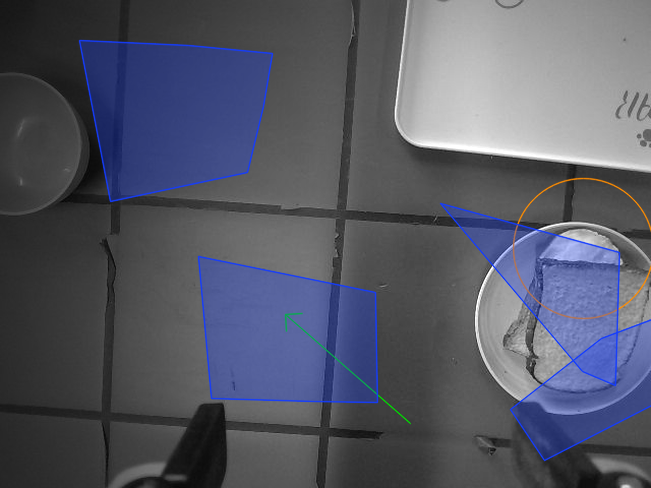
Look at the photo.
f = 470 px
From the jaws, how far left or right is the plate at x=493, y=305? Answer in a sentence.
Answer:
The left/right gap between the gripper fingers and the plate at x=493, y=305 measures 16.4 cm to the right.
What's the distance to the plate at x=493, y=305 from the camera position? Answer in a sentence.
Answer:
The z-distance from the camera to the plate at x=493, y=305 is 50.3 cm.
